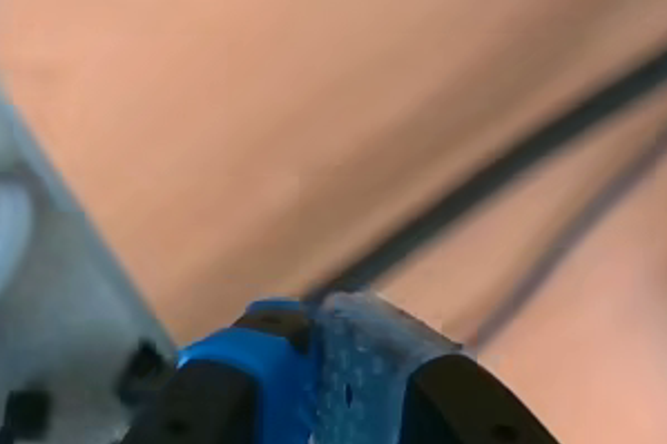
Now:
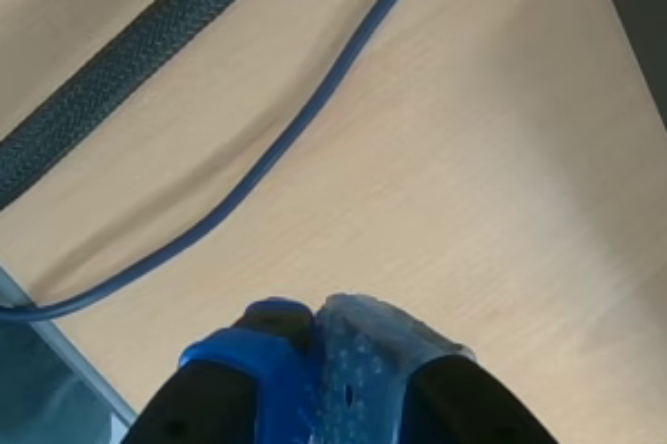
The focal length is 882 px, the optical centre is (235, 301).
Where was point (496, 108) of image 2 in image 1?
[665, 317]
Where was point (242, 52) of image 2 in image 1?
[453, 259]
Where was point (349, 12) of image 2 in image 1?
[546, 232]
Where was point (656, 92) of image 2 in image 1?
out of view
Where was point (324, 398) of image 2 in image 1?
on the gripper
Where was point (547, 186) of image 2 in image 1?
out of view
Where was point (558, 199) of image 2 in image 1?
out of view
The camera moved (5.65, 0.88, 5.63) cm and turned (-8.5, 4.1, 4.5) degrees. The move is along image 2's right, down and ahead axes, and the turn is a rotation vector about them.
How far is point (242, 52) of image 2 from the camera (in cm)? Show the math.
Match in image 1: (453, 259)
Lens distortion: small
With the camera's turn undone = (453, 259) rotated by (8.5, -4.1, -4.5) degrees = (381, 113)
Parallax in x = 381 - 242 = 139 px
Pixels from centre = 381 - 235 = 146 px
Depth = (focal length * move right - pixels from centre * move ahead) / parallax = (882 * 5.65 - 146 * 5.63) / 139 = (4983.3 - 821.98) / 139 = 4161.32 / 139 = 29.9 cm
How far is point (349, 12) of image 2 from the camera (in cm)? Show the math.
Match in image 1: (546, 232)
Lens distortion: small
With the camera's turn undone = (546, 232) rotated by (8.5, -4.1, -4.5) degrees = (472, 79)
Parallax in x = 472 - 349 = 123 px
Pixels from centre = 472 - 235 = 237 px
Depth = (focal length * move right - pixels from centre * move ahead) / parallax = (882 * 5.65 - 237 * 5.63) / 123 = (4983.3 - 1334.31) / 123 = 3648.99 / 123 = 29.7 cm
